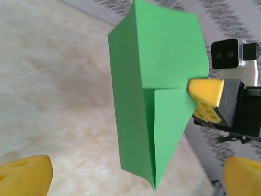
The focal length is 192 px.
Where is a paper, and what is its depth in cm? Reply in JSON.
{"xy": [154, 103], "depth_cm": 18.3}
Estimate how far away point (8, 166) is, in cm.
7.8
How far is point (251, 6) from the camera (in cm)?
66.9
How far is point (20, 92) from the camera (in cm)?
31.6
